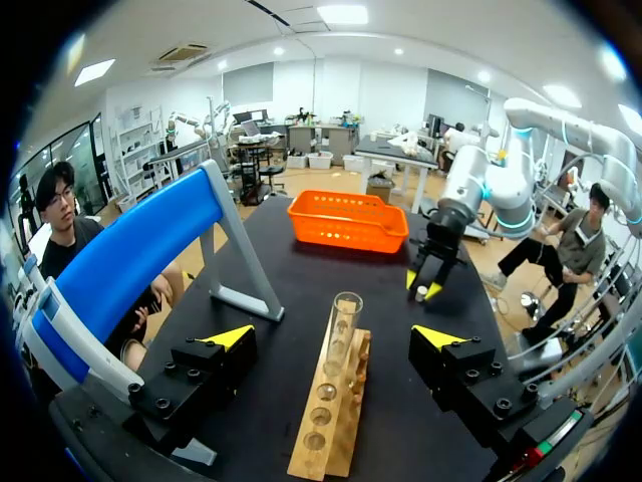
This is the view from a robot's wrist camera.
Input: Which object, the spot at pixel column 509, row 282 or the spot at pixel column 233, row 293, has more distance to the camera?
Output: the spot at pixel column 509, row 282
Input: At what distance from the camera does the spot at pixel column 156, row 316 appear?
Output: about 1.09 metres
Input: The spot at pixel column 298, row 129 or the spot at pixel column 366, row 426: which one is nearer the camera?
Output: the spot at pixel column 366, row 426
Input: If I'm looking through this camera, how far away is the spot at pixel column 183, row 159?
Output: about 3.82 metres
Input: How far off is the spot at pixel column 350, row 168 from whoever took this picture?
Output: about 3.46 metres
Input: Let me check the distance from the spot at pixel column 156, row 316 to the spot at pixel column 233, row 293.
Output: about 1.33 metres
